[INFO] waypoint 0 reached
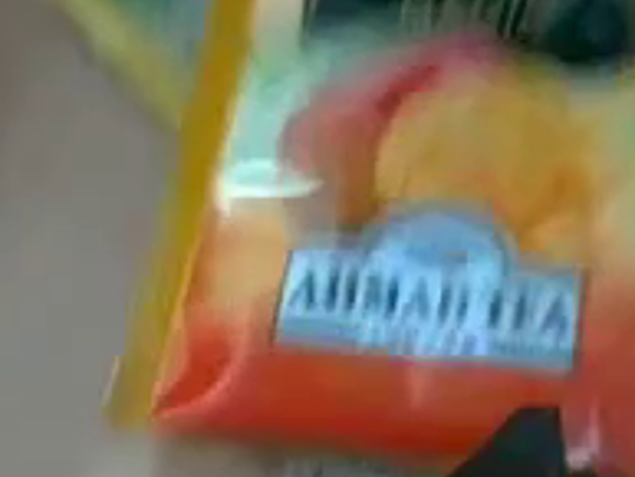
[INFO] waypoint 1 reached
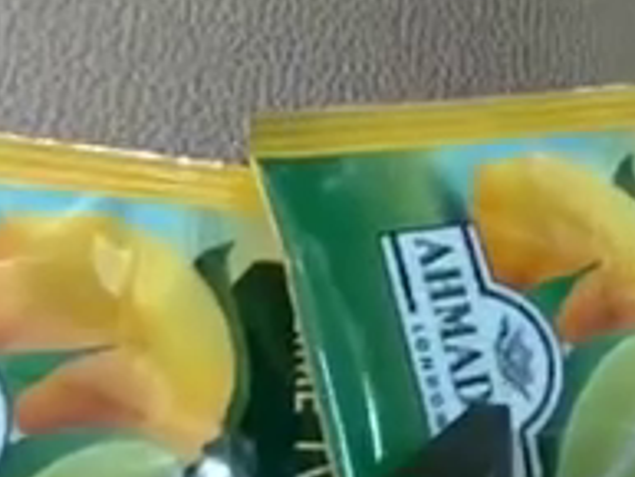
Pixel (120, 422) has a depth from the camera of 0.112 m.
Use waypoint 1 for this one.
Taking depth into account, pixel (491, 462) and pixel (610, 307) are 0.042 m apart.
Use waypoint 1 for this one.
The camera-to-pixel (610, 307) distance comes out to 0.127 m.
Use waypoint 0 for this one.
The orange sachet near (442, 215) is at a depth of 0.125 m.
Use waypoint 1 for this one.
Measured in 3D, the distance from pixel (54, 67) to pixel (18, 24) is 0.007 m.
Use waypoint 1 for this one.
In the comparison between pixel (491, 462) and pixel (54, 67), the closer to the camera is pixel (491, 462).
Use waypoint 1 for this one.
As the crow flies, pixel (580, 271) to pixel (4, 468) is 0.067 m.
